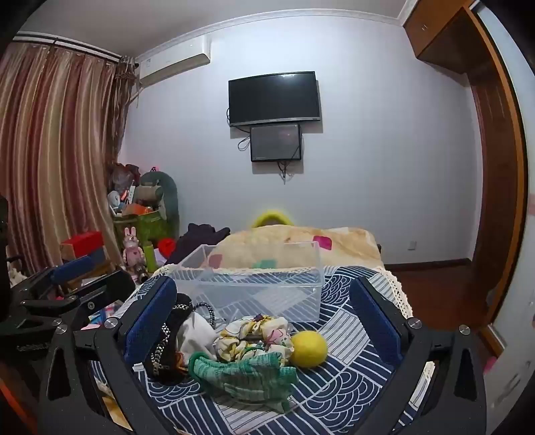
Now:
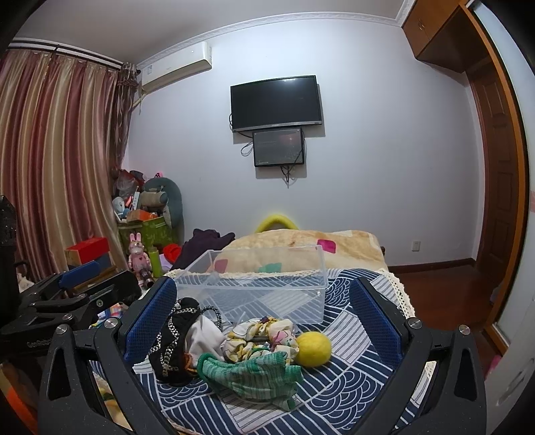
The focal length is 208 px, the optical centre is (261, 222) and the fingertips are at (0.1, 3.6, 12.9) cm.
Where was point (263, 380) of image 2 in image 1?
[256, 382]
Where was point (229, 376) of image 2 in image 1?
[221, 377]
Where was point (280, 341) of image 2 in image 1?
[274, 341]
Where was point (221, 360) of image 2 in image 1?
[213, 359]
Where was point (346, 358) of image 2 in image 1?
[343, 359]
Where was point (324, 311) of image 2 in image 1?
[320, 309]
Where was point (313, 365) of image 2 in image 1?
[309, 366]
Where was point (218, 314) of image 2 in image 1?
[211, 311]
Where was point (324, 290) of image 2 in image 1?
[320, 287]
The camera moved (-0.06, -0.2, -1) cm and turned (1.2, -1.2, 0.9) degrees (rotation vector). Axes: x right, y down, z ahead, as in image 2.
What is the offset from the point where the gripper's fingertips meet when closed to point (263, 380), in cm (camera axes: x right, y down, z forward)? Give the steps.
Match in image 1: (256, 382)
Lens distortion: too large to triangulate
Depth by eye ~ 15.0 cm
Right of the camera ~ 0.2 cm
Down from the camera ~ 14.6 cm
Offset = (right, down, depth) - fingertips = (0.2, 14.6, 15.0) - (0.1, 3.6, 12.9) = (0.1, 11.0, 2.1) cm
Between the fingers? no
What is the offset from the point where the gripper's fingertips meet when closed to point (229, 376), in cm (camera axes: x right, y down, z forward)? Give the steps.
Match in image 1: (221, 377)
Lens distortion: too large to triangulate
Depth by eye ~ 15.9 cm
Right of the camera ~ -3.1 cm
Down from the camera ~ 15.0 cm
Offset = (right, down, depth) - fingertips = (-3.1, 15.0, 15.9) - (0.1, 3.6, 12.9) = (-3.2, 11.4, 3.0) cm
Between the fingers? no
